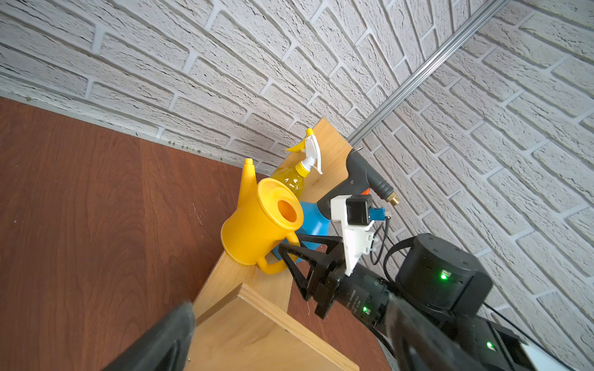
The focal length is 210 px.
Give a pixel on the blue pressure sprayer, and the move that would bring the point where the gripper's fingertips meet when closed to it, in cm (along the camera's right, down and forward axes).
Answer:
[313, 218], offset (3.9, -0.2, 29.3)

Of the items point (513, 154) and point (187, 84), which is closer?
point (187, 84)

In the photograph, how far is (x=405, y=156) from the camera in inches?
27.37

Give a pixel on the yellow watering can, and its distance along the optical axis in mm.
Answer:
(260, 221), 312 mm

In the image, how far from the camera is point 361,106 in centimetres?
72.3

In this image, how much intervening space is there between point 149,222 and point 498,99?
877mm

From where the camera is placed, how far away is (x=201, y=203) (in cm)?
48.0

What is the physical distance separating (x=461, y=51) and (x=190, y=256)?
0.90m

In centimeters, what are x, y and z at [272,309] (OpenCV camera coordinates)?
(-1.7, 9.4, 17.8)

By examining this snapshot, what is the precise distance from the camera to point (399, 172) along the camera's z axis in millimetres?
701

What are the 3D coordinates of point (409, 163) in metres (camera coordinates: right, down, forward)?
(0.385, -0.086, 0.686)

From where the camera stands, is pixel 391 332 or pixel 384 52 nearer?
pixel 391 332

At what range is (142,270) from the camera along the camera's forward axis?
32.6 cm

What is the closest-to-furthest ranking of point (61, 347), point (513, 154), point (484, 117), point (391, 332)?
point (391, 332), point (61, 347), point (513, 154), point (484, 117)

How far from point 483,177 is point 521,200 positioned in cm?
8.7

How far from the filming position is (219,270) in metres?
0.33

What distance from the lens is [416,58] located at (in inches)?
25.65

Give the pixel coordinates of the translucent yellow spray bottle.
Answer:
(291,181)

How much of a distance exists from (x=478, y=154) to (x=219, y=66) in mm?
698

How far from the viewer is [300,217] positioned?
0.35 metres

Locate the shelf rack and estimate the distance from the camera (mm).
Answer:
(257, 337), 187 mm
